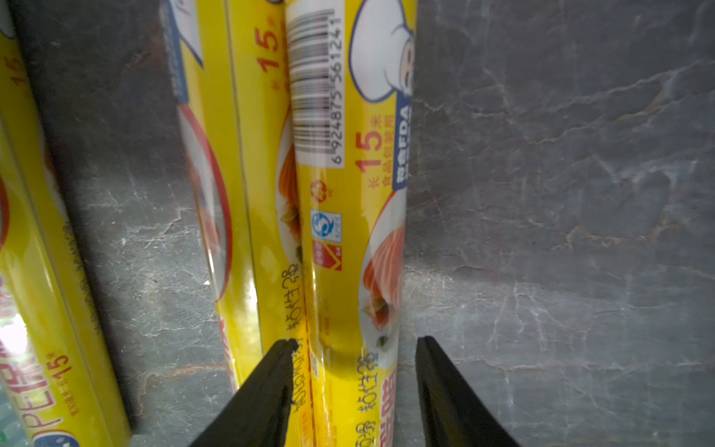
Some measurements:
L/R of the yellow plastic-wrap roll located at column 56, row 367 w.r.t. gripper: left
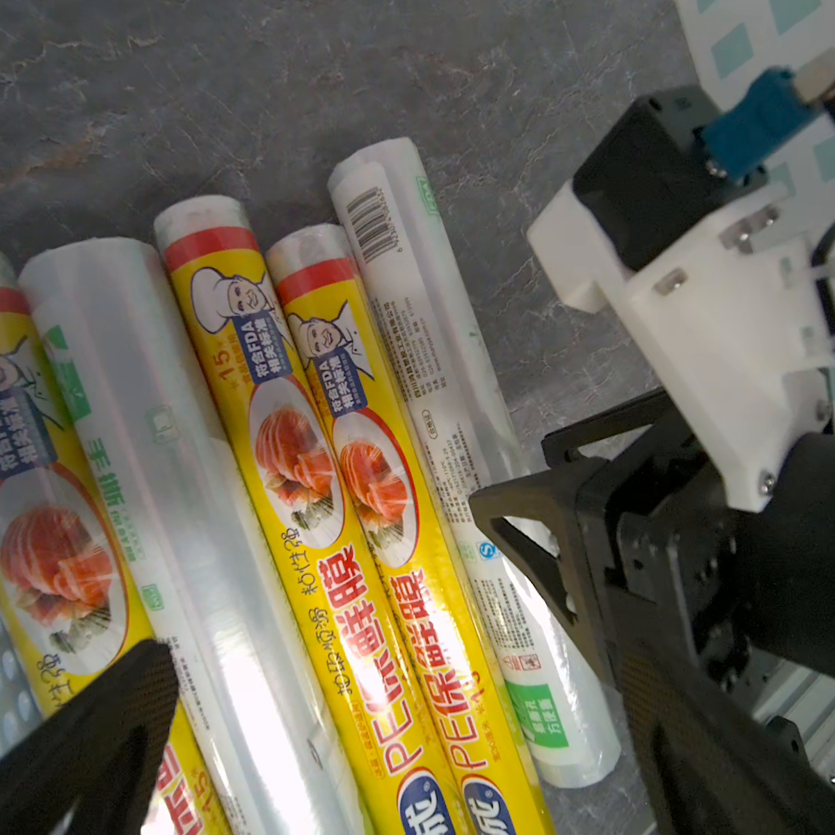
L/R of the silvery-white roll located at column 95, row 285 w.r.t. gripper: left
